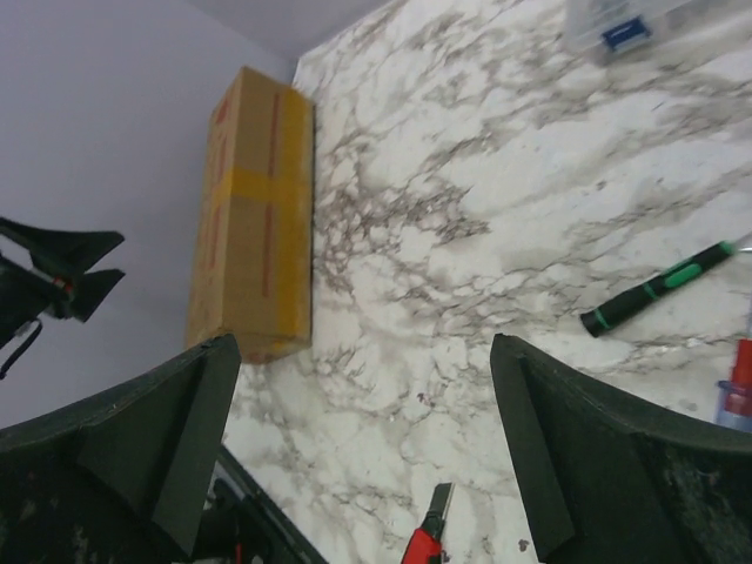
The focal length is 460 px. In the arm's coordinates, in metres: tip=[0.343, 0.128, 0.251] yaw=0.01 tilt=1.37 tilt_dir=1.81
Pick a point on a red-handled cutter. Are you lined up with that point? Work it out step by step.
Red-handled cutter: at (424, 546)
Where the gripper would land if it went straight down: (647, 408)
Error right in the picture ≈ -0.196 m
Error up in the picture ≈ -0.094 m
Picture right, in the arm's axes = (cos(yaw), sin(yaw)) = (cos(0.01), sin(0.01)) = (1.000, 0.010)
Picture up, in the arm's axes = (-sin(yaw), cos(yaw)) = (-0.010, 1.000)
Move = error right · picture right + error up · picture up = -0.196 · (1.000, 0.010) + (-0.094) · (-0.010, 1.000) = (-0.195, -0.096) m
Target = tip + move = (0.343, 0.128) + (-0.195, -0.096) = (0.148, 0.032) m
Distance to move = √((-0.195)² + (-0.096)²) = 0.217 m
Lined up (within 0.02 m)? 0.217 ≥ 0.02, so no
